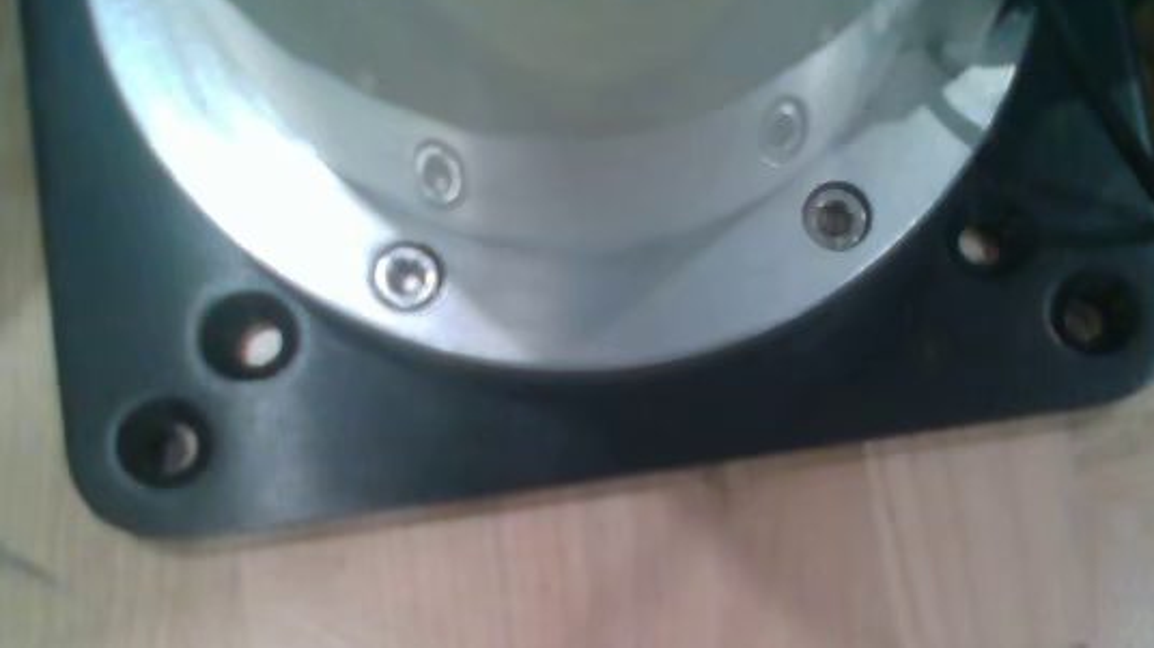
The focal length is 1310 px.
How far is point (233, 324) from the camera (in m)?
0.173
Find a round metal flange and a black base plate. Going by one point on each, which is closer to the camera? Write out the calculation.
Round metal flange: pixel (543, 242), depth ~ 12.7 cm
Black base plate: pixel (371, 425), depth ~ 17.2 cm
Comparison: 12.7 < 17.2
Closer to the camera: round metal flange
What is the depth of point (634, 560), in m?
0.177
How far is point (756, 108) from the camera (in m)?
0.102
